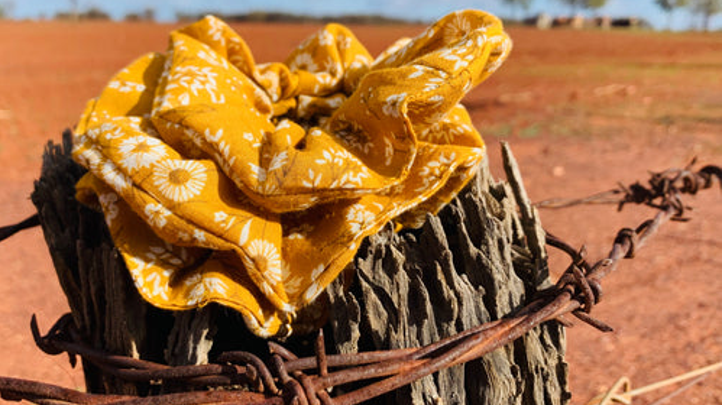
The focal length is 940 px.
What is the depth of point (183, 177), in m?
0.244
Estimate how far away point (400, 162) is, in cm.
24.3
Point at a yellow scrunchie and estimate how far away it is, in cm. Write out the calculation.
Location: (278, 159)
Edge pixels: (104, 216), (508, 51)
Size in pixels = sqrt((508 - 104)**2 + (216 - 51)**2) = 436 px
Physical size ~ 11.5 cm
Distance from the camera = focal length * physical size / size in pixels = 940 * 11.5 / 436 = 24.8 cm
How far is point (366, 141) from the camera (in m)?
0.250
